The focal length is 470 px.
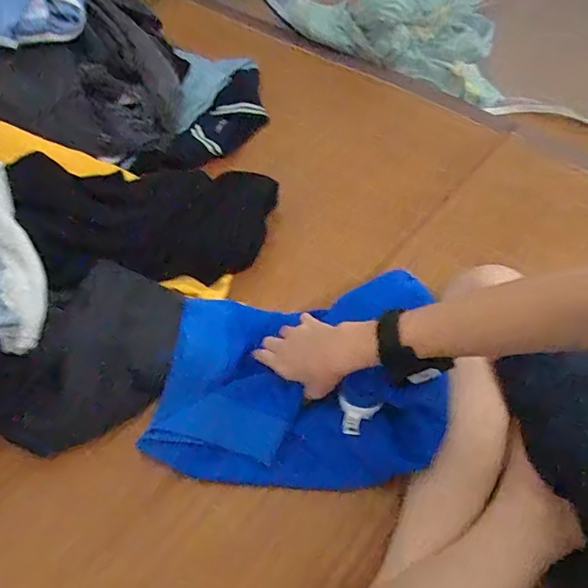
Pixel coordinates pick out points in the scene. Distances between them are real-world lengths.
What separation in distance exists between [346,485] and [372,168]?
55.5cm

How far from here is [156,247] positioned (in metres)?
0.687

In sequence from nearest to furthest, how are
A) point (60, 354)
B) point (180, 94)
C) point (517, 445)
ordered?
point (517, 445)
point (60, 354)
point (180, 94)

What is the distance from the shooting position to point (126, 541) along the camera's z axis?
524 millimetres

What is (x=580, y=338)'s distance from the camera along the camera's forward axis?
0.380 meters

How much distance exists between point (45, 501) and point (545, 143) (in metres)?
0.979

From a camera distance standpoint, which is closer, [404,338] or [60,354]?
[404,338]

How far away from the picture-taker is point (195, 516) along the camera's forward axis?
544mm

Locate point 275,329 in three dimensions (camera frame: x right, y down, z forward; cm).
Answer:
(-2.6, 4.9, 63.1)

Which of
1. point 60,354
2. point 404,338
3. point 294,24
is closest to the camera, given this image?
point 404,338

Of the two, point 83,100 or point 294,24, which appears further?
point 294,24

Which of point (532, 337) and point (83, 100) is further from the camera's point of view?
point (83, 100)

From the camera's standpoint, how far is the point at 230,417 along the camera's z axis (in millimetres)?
574

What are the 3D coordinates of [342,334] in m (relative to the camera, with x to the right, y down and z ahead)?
(0.055, 0.045, 0.519)

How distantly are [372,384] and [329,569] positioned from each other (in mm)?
208

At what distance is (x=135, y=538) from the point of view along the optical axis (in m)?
0.526

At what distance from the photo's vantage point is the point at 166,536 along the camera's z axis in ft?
1.739

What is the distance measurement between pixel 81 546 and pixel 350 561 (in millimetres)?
300

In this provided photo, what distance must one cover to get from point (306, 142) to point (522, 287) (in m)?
0.581

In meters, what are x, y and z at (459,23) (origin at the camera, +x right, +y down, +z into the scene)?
(0.348, -0.567, 0.975)

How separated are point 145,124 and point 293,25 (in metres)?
0.462

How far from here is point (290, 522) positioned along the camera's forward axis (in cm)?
54.3

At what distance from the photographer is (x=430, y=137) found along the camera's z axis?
870 millimetres
